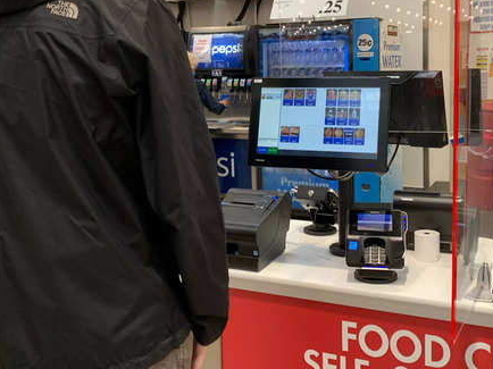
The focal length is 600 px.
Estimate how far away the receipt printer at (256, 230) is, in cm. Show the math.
Edge pixels: (256, 189), (256, 271)
True size ≈ 28.4 cm
Size in the image = 271 - 189 = 82 px
Depth = focal length × true size / size in the image = 600 × 28.4 / 82 = 207.8 cm
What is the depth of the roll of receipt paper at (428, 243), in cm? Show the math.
Edge pixels: (427, 229), (427, 261)
True size ≈ 11.0 cm
Size in the image = 261 - 229 = 32 px
Depth = focal length × true size / size in the image = 600 × 11.0 / 32 = 206.2 cm
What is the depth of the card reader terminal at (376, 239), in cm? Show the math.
Edge pixels: (376, 205), (376, 283)
True size ≈ 25.1 cm
Size in the image = 283 - 205 = 78 px
Depth = focal length × true size / size in the image = 600 × 25.1 / 78 = 193.1 cm
